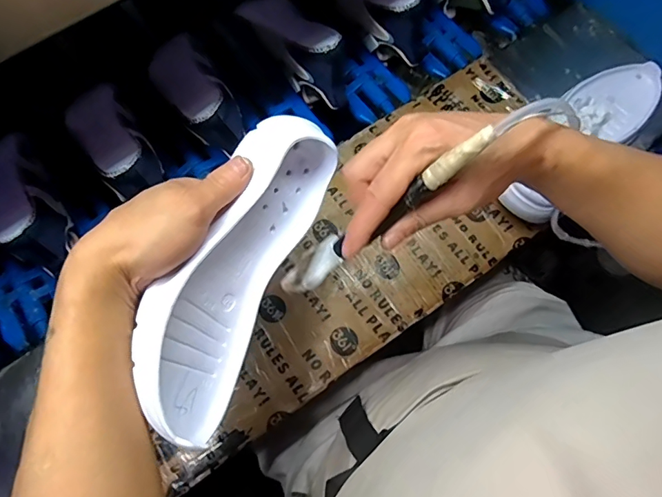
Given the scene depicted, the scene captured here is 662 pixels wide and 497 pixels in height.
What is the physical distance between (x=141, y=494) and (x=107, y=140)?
0.453m

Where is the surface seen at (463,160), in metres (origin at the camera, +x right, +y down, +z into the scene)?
(0.079, -0.052, 0.278)

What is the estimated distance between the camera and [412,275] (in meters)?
0.574

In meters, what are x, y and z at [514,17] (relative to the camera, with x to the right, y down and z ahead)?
(0.293, -0.369, 0.749)

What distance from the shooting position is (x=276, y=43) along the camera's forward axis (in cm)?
64.2

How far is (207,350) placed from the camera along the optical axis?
0.349m

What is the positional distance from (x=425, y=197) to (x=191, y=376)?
0.211 m

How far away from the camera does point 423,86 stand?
803mm

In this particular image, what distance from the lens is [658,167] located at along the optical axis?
33.9cm

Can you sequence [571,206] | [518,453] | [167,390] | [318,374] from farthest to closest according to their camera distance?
1. [318,374]
2. [571,206]
3. [167,390]
4. [518,453]

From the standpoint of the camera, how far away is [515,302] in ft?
2.162

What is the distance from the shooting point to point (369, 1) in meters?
0.655

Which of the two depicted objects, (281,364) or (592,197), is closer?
(592,197)

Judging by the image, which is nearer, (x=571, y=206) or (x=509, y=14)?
(x=571, y=206)

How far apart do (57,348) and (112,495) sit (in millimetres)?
89

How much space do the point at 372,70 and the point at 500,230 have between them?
31.7 cm

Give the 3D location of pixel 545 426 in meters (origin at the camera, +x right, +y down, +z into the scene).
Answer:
(0.122, 0.102, 0.264)

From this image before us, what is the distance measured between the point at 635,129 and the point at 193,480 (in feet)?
2.293

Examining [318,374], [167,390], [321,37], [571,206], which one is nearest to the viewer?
[167,390]

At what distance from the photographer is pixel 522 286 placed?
2.254ft

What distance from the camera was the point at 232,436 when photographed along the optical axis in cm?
51.2

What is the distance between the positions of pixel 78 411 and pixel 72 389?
0.013 metres

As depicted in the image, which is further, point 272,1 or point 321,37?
point 272,1
